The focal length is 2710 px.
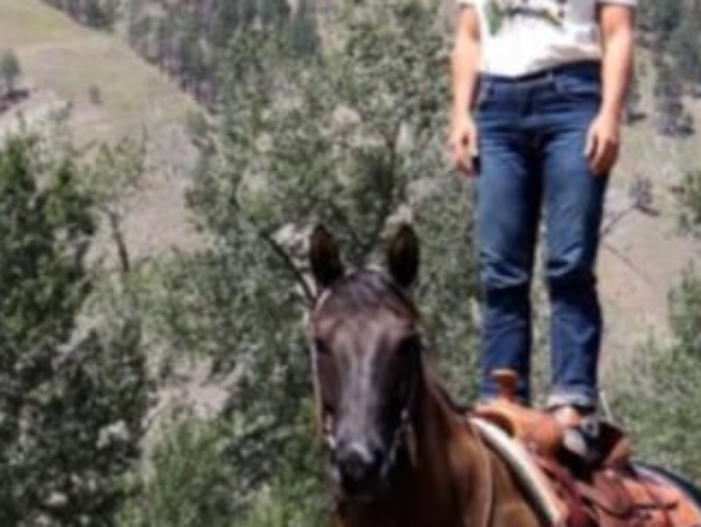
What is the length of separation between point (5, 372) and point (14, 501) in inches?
112

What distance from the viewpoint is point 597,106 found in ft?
31.2

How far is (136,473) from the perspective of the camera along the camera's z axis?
62.8 metres

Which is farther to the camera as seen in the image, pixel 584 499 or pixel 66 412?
pixel 66 412

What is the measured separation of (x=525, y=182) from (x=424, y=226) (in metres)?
50.1

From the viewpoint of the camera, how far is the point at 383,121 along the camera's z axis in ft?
195

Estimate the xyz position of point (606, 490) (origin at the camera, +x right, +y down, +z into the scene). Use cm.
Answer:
(88, 78, 934)

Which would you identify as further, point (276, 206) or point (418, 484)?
point (276, 206)

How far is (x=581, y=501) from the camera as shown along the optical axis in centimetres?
903

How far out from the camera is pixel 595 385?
962cm

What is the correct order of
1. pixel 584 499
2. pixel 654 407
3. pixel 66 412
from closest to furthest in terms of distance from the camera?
pixel 584 499 → pixel 66 412 → pixel 654 407

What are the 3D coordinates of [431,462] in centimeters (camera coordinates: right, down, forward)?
(24, 60, 815)

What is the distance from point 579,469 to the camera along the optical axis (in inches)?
369

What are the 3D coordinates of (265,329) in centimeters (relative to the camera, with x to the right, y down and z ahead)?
(-195, 150, 6202)

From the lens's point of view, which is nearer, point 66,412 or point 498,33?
point 498,33

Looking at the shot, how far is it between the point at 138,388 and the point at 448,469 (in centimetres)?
5291

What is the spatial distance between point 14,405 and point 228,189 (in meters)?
7.34

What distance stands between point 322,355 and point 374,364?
20 cm

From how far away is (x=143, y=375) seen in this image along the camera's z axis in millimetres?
61240

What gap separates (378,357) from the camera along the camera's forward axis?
7659 millimetres

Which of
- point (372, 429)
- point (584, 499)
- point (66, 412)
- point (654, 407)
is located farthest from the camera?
point (654, 407)

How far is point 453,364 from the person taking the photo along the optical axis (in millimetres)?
62702

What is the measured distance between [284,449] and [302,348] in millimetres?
2360
